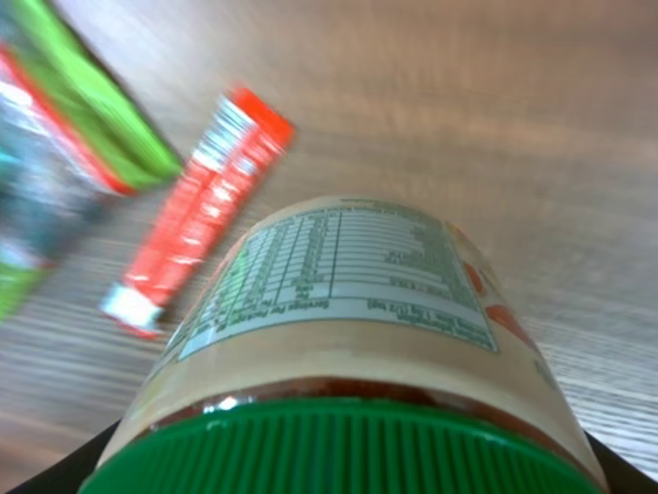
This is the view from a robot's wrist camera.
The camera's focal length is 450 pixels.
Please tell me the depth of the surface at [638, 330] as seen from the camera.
~9.0 inches

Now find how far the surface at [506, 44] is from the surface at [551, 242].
~3.9 inches

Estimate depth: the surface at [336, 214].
~3.7 inches

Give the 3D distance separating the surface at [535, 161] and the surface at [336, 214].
~6.3 inches

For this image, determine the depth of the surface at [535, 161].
~8.4 inches

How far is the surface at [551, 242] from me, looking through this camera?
~8.8 inches

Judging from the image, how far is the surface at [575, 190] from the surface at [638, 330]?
~3.4 inches

